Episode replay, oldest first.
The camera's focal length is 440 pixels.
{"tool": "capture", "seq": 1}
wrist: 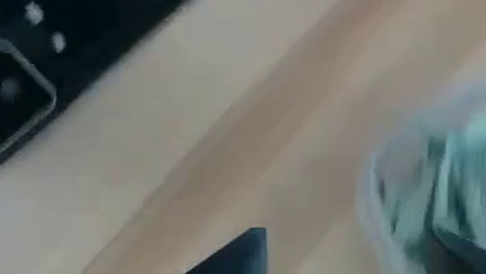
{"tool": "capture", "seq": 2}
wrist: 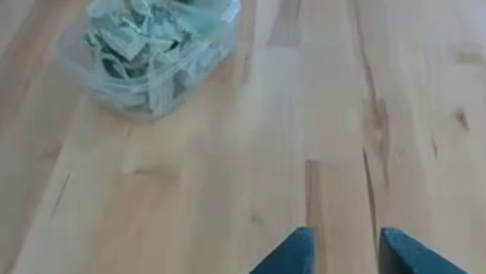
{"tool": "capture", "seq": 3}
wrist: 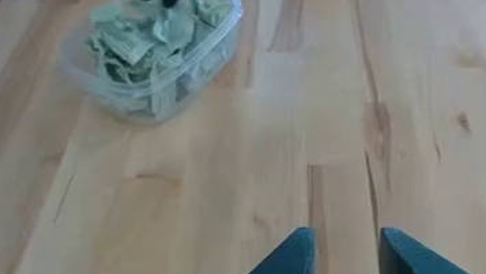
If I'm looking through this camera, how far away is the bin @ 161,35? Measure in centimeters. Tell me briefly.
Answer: It's roughly 35.3 cm from the lens.
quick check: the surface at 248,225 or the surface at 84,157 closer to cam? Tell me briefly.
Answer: It's the surface at 248,225.
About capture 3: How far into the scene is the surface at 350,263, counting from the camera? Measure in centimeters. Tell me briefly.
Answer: The camera is 26.6 cm from the surface at 350,263.
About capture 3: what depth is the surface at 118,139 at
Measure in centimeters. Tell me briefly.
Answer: It's 35.1 cm away.
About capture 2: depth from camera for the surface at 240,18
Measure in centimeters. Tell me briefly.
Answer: The camera is 43.8 cm from the surface at 240,18.
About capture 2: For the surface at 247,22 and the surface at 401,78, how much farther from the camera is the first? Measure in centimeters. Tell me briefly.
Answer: About 6.2 cm.
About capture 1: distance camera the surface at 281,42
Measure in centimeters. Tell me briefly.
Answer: Its depth is about 24.2 cm.
